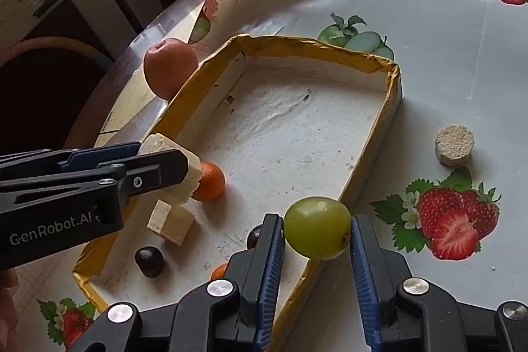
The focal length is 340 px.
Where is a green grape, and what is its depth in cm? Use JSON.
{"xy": [318, 227], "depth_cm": 11.3}
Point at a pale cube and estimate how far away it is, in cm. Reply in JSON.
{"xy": [171, 222], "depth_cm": 25.0}
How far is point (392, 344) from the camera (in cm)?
6.3
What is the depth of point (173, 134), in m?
0.307
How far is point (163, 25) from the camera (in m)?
0.605
